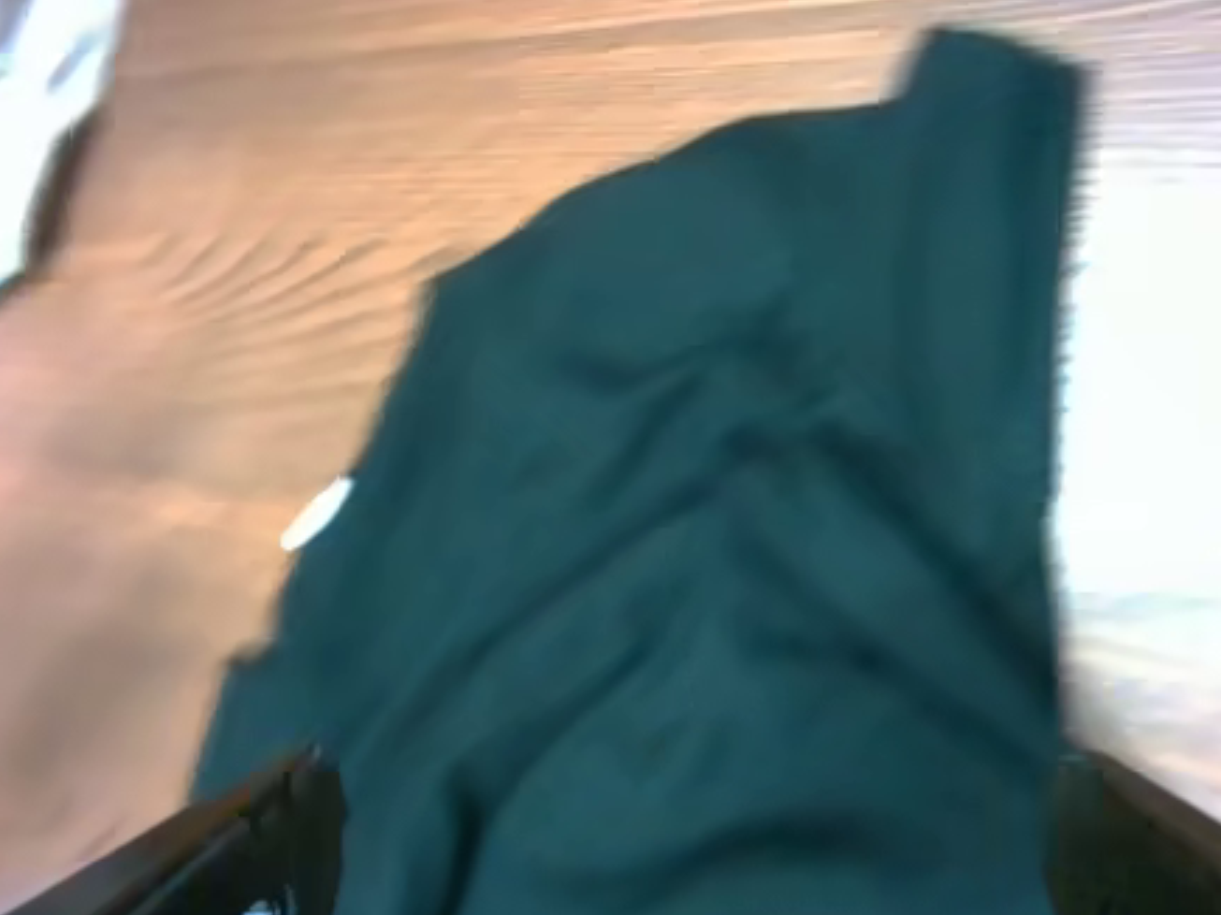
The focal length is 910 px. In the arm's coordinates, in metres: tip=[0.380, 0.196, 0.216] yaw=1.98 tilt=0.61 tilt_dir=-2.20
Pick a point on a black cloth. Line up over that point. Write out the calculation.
Black cloth: pixel (728, 526)
Spot straight below the gripper: (916, 627)
Gap right in the image ≈ -0.066 m
Gap up in the image ≈ 0.033 m
Image right, in the arm's axes = (cos(yaw), sin(yaw)) = (cos(1.98), sin(1.98)) = (-0.398, 0.917)
Image up, in the arm's axes = (-sin(yaw), cos(yaw)) = (-0.917, -0.398)
Move = gap right * image right + gap up * image up = -0.066 * (-0.398, 0.917) + 0.033 * (-0.917, -0.398) = (-0.004, -0.074) m
Goal = tip + move = (0.380, 0.196) + (-0.004, -0.074) = (0.376, 0.122) m
Length of the move = sqrt((-0.004)^2 + (-0.074)^2) = 0.074 m
Lined up before moving (within 0.02 m)? 0.074 >= 0.02, so no
